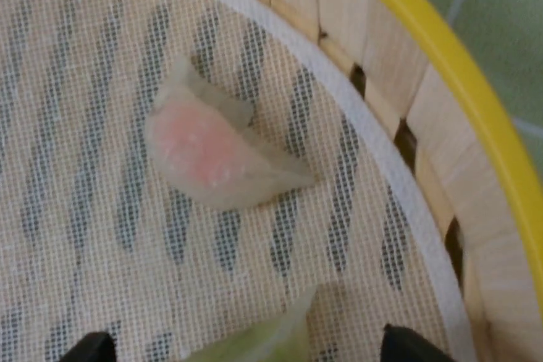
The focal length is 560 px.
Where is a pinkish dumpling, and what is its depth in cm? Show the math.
Pixel: (214, 159)
Edge pixels: (153, 103), (279, 193)
Size in pixels = sqrt((279 - 153)**2 + (193 - 103)**2) = 155 px
Physical size ~ 4.0 cm
Depth = focal length * physical size / size in pixels = 560 * 4.0 / 155 = 14.5 cm
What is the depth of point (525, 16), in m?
0.16
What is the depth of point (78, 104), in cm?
14.8
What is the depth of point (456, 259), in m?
0.12
